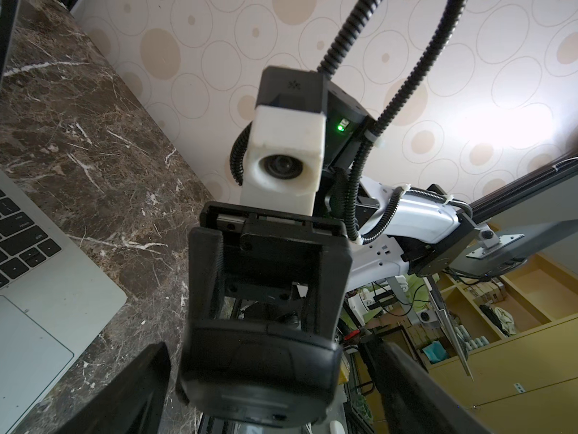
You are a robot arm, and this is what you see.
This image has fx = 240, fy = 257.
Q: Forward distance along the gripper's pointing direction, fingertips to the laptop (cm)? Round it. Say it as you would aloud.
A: Eleven centimetres.
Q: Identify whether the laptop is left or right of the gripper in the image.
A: Left.
